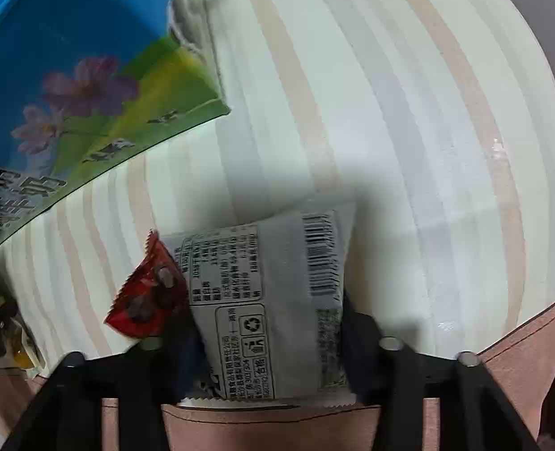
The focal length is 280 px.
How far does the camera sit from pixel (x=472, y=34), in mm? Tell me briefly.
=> Close to 97 mm.
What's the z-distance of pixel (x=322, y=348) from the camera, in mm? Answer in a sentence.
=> The depth is 89 mm.
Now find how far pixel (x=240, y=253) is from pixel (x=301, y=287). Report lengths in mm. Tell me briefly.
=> Just about 25 mm.
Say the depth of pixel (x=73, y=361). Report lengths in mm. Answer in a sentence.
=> Its depth is about 63 mm.
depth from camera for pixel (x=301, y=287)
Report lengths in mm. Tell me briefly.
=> Depth: 92 mm.
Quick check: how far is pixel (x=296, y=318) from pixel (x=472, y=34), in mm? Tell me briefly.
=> Approximately 173 mm.
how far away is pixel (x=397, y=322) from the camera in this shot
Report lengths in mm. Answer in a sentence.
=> I'd estimate 109 mm.
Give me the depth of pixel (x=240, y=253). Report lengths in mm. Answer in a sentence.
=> That's 97 mm.
